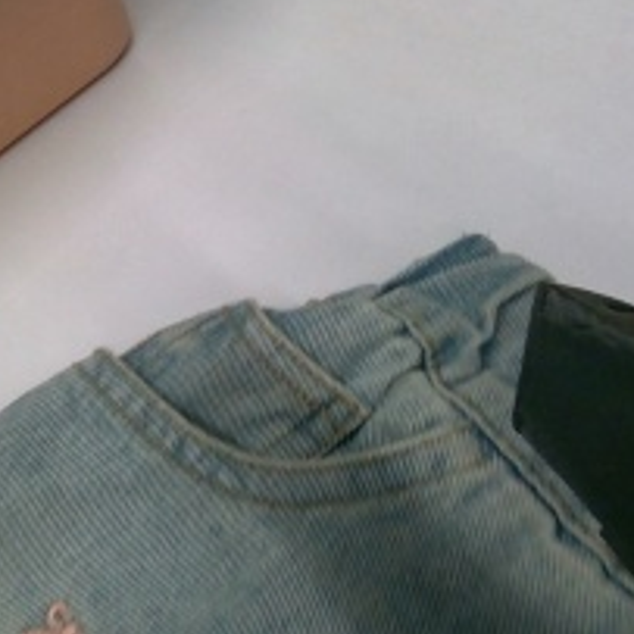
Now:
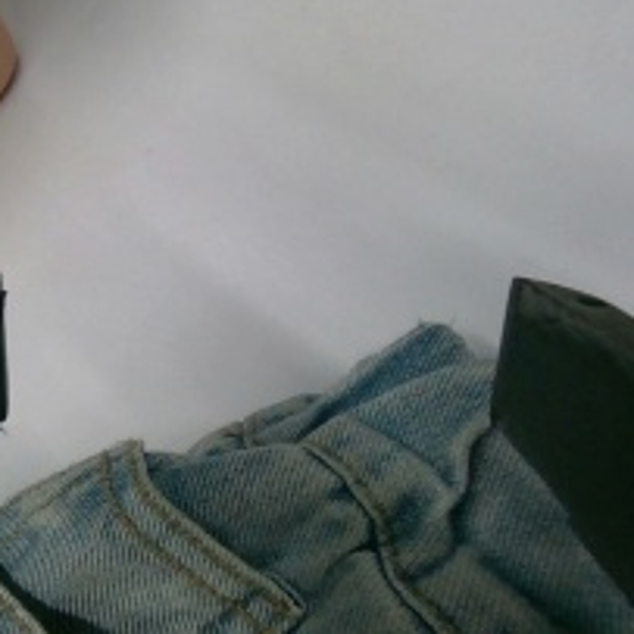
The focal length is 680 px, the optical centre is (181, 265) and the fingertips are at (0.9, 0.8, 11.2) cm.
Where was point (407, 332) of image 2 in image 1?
[453, 240]
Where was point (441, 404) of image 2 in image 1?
[478, 281]
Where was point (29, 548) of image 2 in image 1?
[169, 364]
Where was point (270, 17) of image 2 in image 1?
[348, 11]
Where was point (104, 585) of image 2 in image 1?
[225, 389]
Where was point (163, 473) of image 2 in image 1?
[273, 314]
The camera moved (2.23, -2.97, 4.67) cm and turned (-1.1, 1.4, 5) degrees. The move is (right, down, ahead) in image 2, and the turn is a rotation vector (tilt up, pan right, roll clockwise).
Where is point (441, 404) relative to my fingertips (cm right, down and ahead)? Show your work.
In image 1: (478, 281)
Lens distortion: small
Without the rotation = (478, 281) rotated by (1.1, -1.4, -5) degrees = (458, 243)
Disparity in y = 243 - 404 = -161 px
Pixels from centre = 243 - 265 = -22 px
Depth = (focal length * move down - pixels from centre * move ahead) / disparity = (680 * (-2.97) - (-22) * 4.67) / (-161) = (-2019.6 - (-102.74)) / (-161) = -1916.86 / (-161) = 11.9 cm
Right of the camera = (x - centre x) * depth / focal length = (441 - 181) * 11.9 / 680 = 4.5 cm
Down from the camera = (y - centre y) * depth / focal length = (404 - 265) * 11.9 / 680 = 2.4 cm
Offset = (right, down, depth) - fingertips = (4.5, 2.4, 11.9) - (0.9, 0.8, 11.2) = (3.6, 1.6, 0.7) cm
If I closed now, would that point be between the fingertips? maybe
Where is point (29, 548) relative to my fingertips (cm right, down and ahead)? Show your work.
In image 1: (169, 364)
Lens distortion: small
Without the rotation = (169, 364) rotated by (1.1, -1.4, -5) degrees = (161, 352)
Disparity in y = 352 - 548 = -196 px
Pixels from centre = 352 - 265 = 87 px
Depth = (focal length * move down - pixels from centre * move ahead) / disparity = (680 * (-2.97) - 87 * 4.67) / (-196) = (-2019.6 - 406.29) / (-196) = -2425.89 / (-196) = 12.4 cm
Right of the camera = (x - centre x) * depth / focal length = (29 - 181) * 12.4 / 680 = -2.8 cm
Down from the camera = (y - centre y) * depth / focal length = (548 - 265) * 12.4 / 680 = 5.2 cm
Offset = (right, down, depth) - fingertips = (-2.8, 5.2, 12.4) - (0.9, 0.8, 11.2) = (-3.7, 4.4, 1.2) cm
If I closed now, would that point be between the fingertips? no
